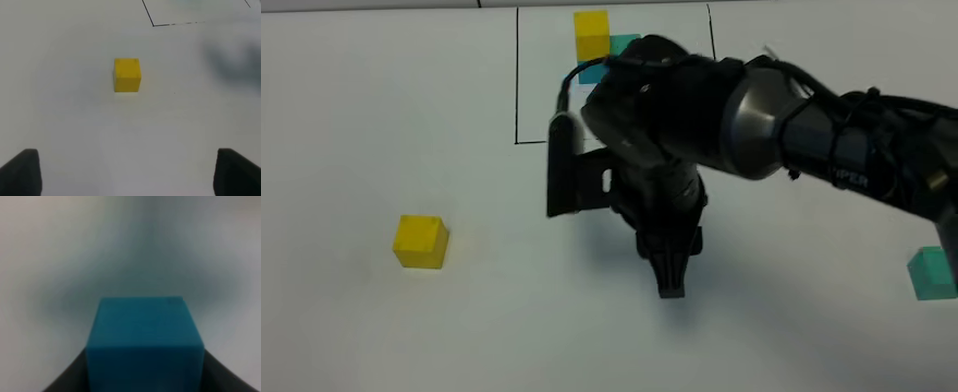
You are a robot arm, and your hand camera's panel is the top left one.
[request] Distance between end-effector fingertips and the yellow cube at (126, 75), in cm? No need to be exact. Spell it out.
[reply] twenty-nine centimetres
